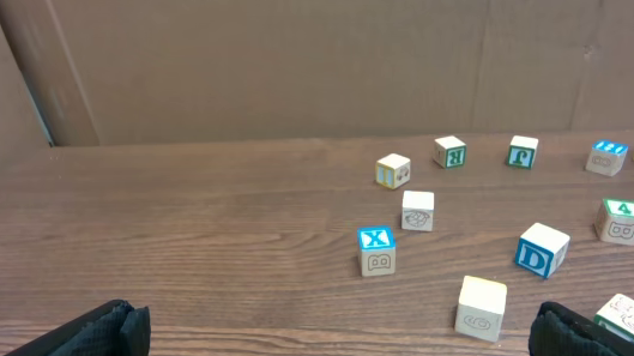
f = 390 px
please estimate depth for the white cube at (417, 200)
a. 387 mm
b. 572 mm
a
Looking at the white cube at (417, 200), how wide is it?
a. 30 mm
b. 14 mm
a
